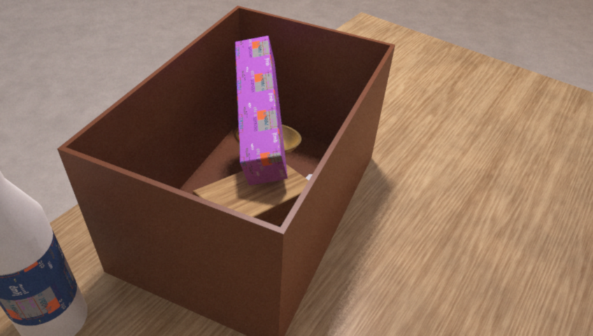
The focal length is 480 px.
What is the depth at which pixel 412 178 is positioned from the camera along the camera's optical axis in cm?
62.9

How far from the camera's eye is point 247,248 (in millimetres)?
365

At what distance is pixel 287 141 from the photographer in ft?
1.904

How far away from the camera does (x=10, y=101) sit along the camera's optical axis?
1.705 metres

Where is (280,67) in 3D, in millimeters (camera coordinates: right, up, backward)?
(-20, 129, -618)

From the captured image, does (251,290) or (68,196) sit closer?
(251,290)

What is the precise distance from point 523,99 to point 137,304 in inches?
25.64

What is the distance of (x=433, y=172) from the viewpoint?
2.101ft

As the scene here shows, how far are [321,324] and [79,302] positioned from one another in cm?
22.9

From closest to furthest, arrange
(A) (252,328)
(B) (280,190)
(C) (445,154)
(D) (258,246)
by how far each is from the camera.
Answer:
1. (D) (258,246)
2. (A) (252,328)
3. (B) (280,190)
4. (C) (445,154)

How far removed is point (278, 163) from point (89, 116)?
1.408 meters

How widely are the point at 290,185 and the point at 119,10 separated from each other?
207.7 cm

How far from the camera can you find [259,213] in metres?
0.446

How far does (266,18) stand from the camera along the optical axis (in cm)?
58.1

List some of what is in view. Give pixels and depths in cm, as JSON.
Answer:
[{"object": "box", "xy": [259, 113], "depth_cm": 48.1}]

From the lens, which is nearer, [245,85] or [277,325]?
[277,325]

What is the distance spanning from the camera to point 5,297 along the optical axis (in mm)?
384

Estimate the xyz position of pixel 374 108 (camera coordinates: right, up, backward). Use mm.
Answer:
(88, 67, -543)
